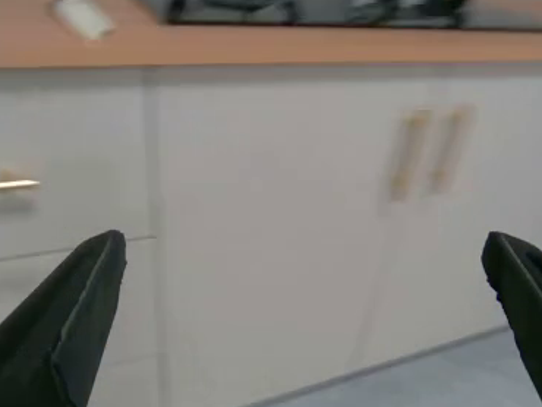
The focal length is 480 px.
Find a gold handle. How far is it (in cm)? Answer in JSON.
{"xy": [460, 117], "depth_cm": 72.4}
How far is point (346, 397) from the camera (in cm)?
112.0
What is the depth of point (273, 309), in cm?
83.0
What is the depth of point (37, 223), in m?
0.542
